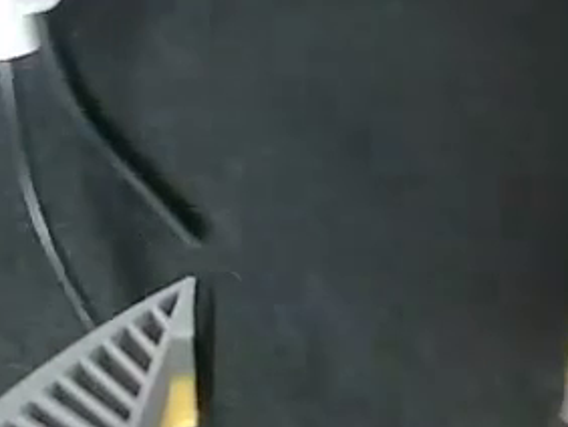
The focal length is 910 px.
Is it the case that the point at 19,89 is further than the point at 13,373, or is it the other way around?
the point at 13,373

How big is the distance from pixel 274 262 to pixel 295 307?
0.011m

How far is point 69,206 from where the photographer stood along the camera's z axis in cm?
20.1

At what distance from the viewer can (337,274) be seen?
0.204m

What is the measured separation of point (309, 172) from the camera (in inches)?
7.74

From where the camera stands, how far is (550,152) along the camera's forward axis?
0.193m

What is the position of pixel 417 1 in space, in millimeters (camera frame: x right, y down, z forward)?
(27, -43, 184)

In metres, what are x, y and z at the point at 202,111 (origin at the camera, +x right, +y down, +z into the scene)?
(-0.017, -0.022, 0.193)

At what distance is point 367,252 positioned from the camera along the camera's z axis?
0.663ft

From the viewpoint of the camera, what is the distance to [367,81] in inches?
7.48

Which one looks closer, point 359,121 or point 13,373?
point 359,121

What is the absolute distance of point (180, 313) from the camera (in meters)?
0.117

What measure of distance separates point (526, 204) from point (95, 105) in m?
0.094

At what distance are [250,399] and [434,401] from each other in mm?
42

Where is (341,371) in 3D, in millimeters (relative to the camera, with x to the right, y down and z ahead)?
(13, 36, 211)

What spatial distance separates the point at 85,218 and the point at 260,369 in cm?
5.3

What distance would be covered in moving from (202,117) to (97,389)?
0.320 feet

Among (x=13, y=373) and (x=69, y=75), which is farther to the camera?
(x=13, y=373)

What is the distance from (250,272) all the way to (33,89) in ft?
0.203

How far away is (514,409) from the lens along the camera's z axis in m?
0.212

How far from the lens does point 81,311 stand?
8.21 inches
